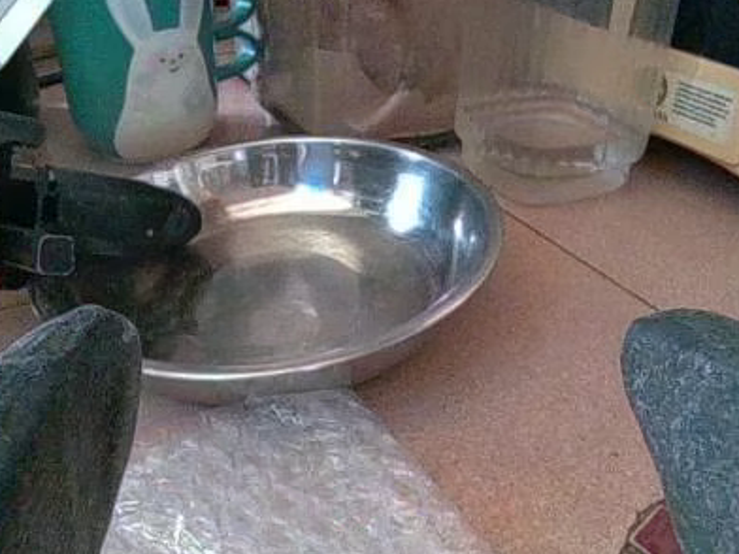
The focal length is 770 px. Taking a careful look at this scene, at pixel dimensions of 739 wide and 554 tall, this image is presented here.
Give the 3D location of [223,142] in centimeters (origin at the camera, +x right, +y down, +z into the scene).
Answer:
(-8.0, -7.3, 40.4)

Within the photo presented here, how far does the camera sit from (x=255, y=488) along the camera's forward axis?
18.5 cm

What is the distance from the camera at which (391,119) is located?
0.376 m

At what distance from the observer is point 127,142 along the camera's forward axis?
366 mm

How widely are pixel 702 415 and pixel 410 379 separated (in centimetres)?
16.9

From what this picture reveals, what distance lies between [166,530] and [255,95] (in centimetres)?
30.7

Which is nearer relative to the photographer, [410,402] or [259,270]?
[410,402]

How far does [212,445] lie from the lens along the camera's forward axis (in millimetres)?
199

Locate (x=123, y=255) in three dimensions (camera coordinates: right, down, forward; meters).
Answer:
(-0.091, -0.008, 0.271)

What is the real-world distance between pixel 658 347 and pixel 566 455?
139mm

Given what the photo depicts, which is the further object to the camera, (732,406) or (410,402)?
(410,402)

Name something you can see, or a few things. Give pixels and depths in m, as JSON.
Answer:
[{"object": "white rabbit", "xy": [149, 49], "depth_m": 0.347}]

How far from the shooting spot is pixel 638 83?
0.336 metres

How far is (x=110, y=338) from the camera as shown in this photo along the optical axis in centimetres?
8.9

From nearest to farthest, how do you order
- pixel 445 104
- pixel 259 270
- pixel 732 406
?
pixel 732 406, pixel 259 270, pixel 445 104

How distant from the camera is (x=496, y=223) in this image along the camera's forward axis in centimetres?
26.5

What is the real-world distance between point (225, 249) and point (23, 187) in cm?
9.3

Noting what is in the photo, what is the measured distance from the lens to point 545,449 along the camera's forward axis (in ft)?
0.729
